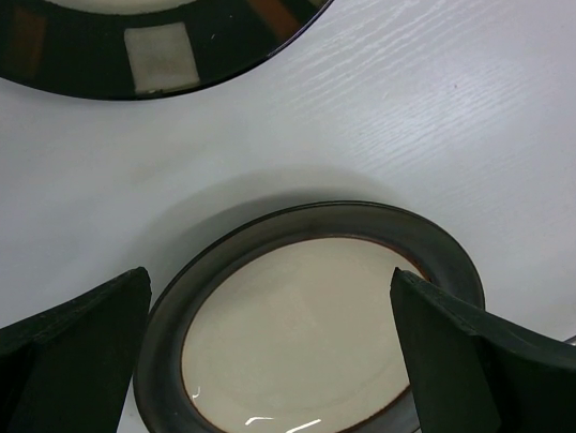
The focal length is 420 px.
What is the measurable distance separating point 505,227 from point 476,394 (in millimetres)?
225

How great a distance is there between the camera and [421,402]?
0.116 meters

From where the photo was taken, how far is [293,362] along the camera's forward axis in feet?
0.940

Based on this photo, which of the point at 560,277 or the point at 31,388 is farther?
the point at 560,277

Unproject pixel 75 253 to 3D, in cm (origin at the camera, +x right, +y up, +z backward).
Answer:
(-11.2, -1.9, -21.9)

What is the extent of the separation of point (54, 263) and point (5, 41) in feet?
0.359

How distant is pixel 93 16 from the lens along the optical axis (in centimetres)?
16.8

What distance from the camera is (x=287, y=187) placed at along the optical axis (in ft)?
0.755

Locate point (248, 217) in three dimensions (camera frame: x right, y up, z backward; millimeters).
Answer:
(-22, 0, -232)

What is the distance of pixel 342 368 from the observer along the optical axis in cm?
29.9

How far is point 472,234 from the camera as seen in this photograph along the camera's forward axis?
274mm

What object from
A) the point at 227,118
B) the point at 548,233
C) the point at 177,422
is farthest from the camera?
the point at 548,233

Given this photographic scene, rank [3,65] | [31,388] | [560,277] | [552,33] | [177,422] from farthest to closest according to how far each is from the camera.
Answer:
[560,277], [177,422], [552,33], [3,65], [31,388]

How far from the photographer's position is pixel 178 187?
8.51 inches

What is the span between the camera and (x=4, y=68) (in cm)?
16.1

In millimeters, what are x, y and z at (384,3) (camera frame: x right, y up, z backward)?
(46, 101, -201)

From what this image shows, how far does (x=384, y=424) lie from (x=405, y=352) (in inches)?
8.28

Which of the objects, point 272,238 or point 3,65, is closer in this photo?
point 3,65

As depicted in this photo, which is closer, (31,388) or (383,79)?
(31,388)

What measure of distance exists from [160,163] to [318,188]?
0.085m

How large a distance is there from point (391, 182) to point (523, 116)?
8.7 cm

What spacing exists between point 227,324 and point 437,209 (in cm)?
14.9

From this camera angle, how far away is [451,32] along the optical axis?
0.214m
